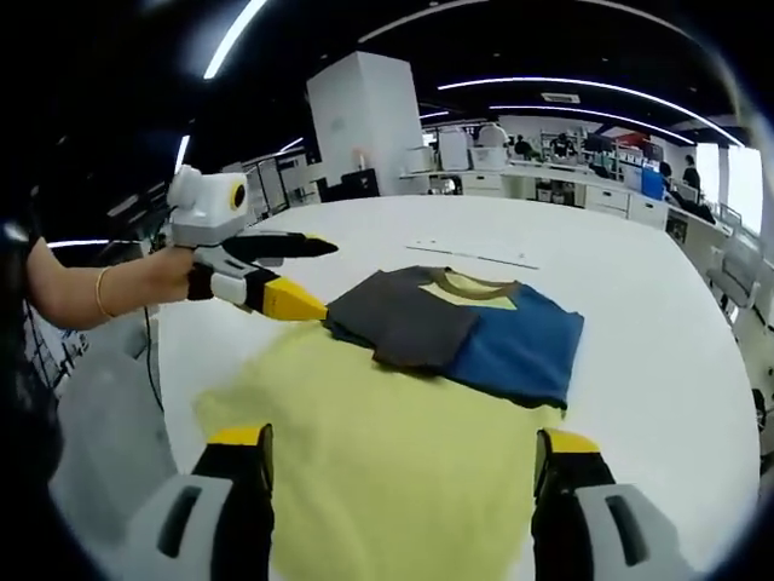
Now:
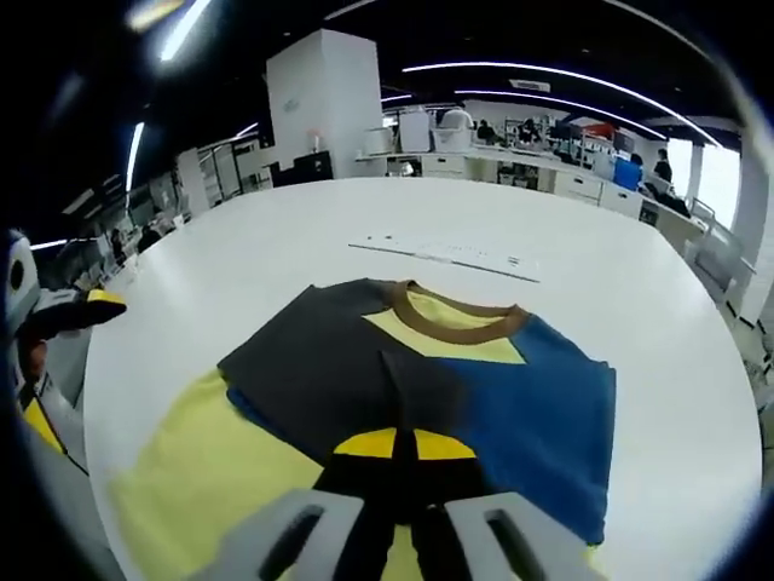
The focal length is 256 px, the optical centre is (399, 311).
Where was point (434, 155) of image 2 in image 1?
[473, 173]
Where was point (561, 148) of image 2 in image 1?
[595, 161]
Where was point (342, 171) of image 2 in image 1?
[388, 188]
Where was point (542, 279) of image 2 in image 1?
[542, 267]
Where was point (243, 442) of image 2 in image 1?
[336, 350]
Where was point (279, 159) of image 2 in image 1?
[326, 175]
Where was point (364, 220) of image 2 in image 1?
[413, 230]
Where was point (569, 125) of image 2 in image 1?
[600, 137]
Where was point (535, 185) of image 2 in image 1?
[572, 200]
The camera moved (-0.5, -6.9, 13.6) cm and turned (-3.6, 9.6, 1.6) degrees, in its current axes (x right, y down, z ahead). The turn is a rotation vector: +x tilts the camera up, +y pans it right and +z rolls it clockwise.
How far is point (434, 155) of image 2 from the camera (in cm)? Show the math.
In image 1: (473, 173)
Lens distortion: too large to triangulate
Estimated depth ≈ 187.0 cm
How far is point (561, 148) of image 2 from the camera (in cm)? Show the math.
In image 1: (595, 161)
Lens distortion: too large to triangulate
Estimated depth ≈ 363.0 cm
